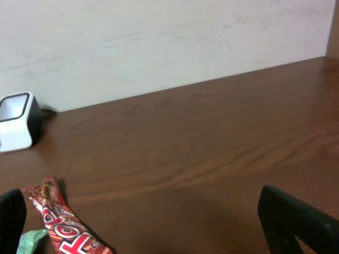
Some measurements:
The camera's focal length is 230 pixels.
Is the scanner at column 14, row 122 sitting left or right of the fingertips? Left.
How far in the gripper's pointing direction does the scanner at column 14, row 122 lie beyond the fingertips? 34.8 centimetres.
